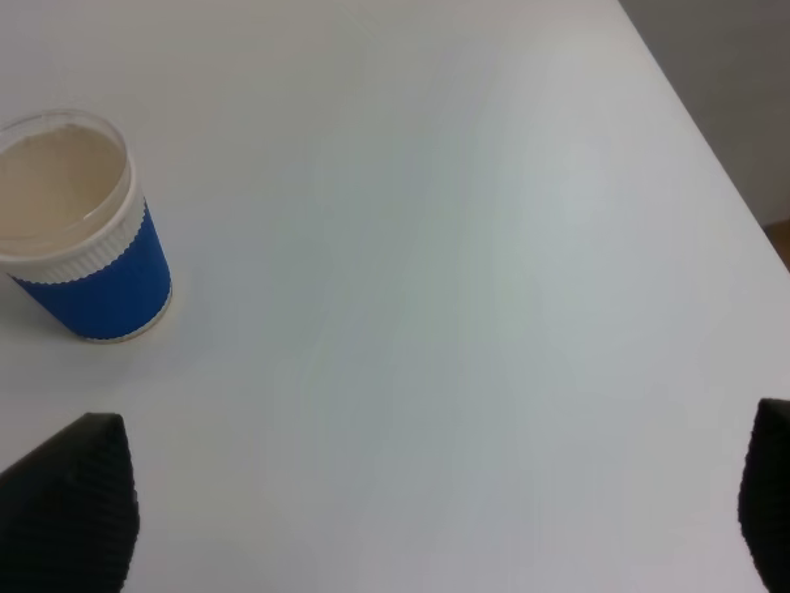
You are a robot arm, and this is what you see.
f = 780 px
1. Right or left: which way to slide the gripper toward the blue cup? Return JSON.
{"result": "left"}
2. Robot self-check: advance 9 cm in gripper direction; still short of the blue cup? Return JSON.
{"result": true}
